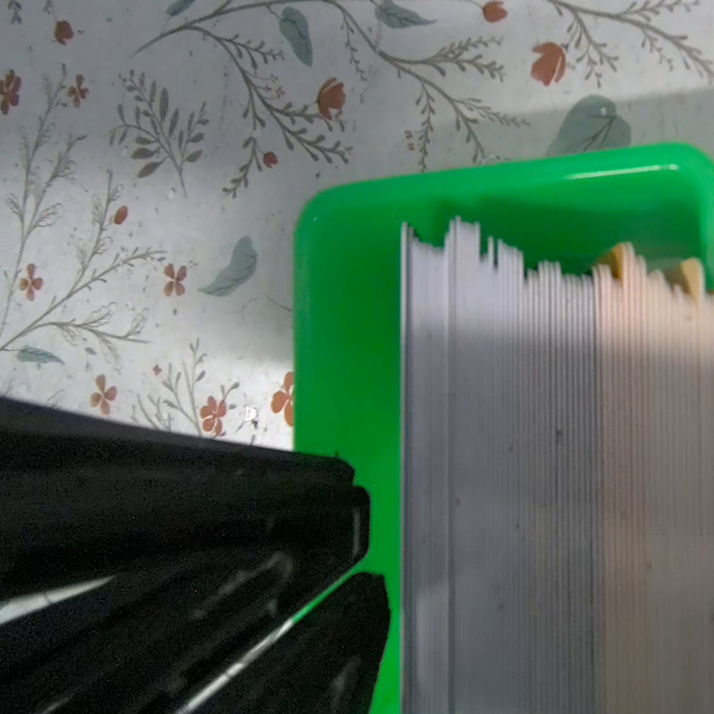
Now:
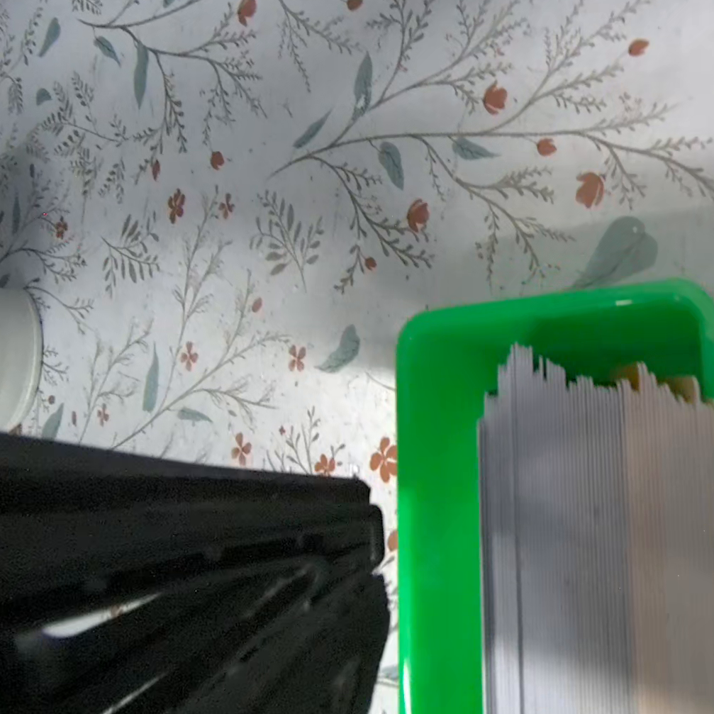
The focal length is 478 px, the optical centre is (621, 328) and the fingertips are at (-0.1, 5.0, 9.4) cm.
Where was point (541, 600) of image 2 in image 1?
[481, 548]
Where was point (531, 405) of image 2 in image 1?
[475, 298]
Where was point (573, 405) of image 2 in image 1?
[532, 298]
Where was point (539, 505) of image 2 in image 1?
[482, 425]
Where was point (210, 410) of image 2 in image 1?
[61, 348]
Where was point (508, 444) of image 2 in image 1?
[442, 348]
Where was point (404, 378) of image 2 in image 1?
[304, 273]
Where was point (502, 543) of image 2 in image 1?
[430, 474]
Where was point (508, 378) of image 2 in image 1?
[445, 263]
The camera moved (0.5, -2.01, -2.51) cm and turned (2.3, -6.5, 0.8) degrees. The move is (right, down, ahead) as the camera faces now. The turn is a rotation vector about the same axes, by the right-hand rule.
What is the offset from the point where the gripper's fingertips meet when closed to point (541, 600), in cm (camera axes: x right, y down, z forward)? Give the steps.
Match in image 1: (481, 548)
Lens distortion: small, but non-square pixels can throw off triangulation
Depth by eye ≈ 10.9 cm
Right of the camera ≈ -1.8 cm
Down from the camera ≈ 5.8 cm
Offset = (right, down, depth) − fingertips = (-1.8, 5.8, 10.9) − (-0.1, 5.0, 9.4) = (-1.7, 0.8, 1.5) cm
Between the fingers? maybe
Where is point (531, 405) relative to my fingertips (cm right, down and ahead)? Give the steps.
Match in image 1: (475, 298)
Lens distortion: small
With the camera's turn undone = (475, 298) rotated by (-2.3, 6.5, -0.8) degrees = (532, 319)
Shift in y = 319 − 405 = -86 px
Pixels from centre = 319 − 328 = -9 px
Depth = (focal length × move down − pixels from centre × move ahead) ÷ shift = (478 × (-2.01) − (-9) × (-2.51)) ÷ (-86) = (-960.78 − 22.59) ÷ (-86) = -983.37 ÷ (-86) = 11.4 cm
Right of the camera = (x − centre x) × depth ÷ focal length = (531 − 621) × 11.4 ÷ 478 = -2.1 cm
Down from the camera = (y − centre y) × depth ÷ focal length = (405 − 328) × 11.4 ÷ 478 = 1.8 cm
Offset = (right, down, depth) − fingertips = (-2.1, 1.8, 11.4) − (-0.1, 5.0, 9.4) = (-2.0, -3.2, 2.0) cm
Between the fingers? no
